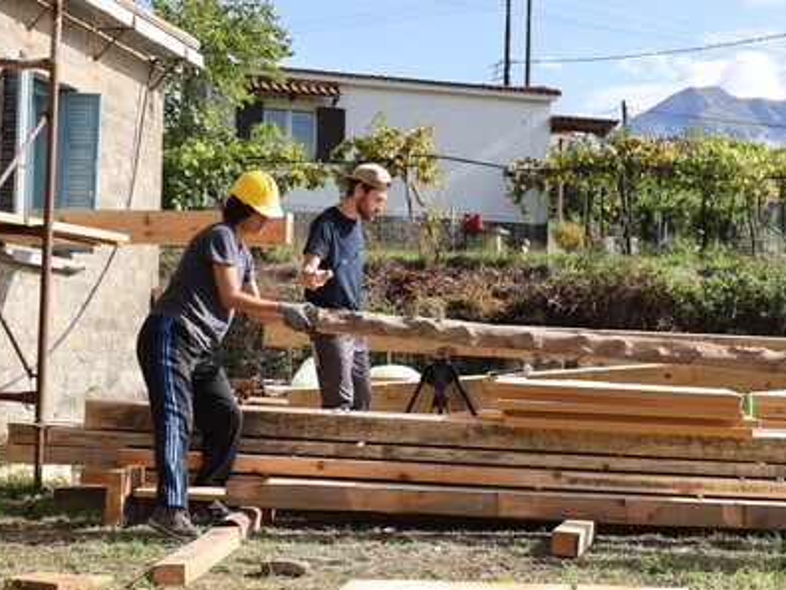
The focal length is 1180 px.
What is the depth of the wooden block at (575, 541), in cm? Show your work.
Endpoints: (550, 539), (593, 539)
Physical size: about 21.6 cm
Size in the image = 593 - 550 = 43 px
Distance = focal length * physical size / size in the image = 1180 * 21.6 / 43 = 592.7 cm
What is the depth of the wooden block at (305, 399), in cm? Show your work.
Endpoints: (286, 397), (320, 397)
Physical size: about 27.0 cm
Size in the image = 320 - 286 = 34 px
Distance = focal length * physical size / size in the image = 1180 * 27.0 / 34 = 937.1 cm
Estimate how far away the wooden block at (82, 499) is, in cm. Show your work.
Endpoints: (52, 500), (105, 501)
Physical size: about 32.5 cm
Size in the image = sqrt((105 - 52)^2 + (501 - 500)^2) = 53 px
Distance = focal length * physical size / size in the image = 1180 * 32.5 / 53 = 723.6 cm
